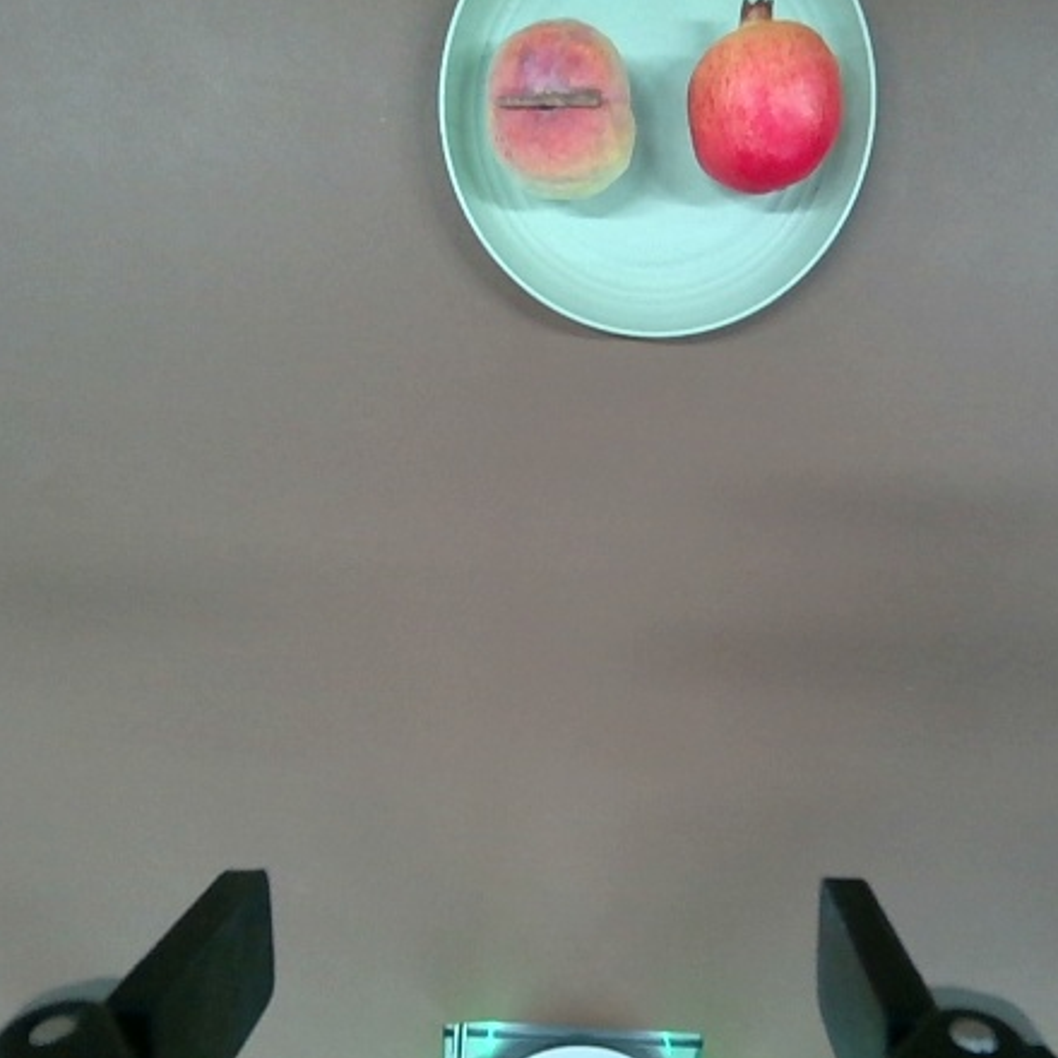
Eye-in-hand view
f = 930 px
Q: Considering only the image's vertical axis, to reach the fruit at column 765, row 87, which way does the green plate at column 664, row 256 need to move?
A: up
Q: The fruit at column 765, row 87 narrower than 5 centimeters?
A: no
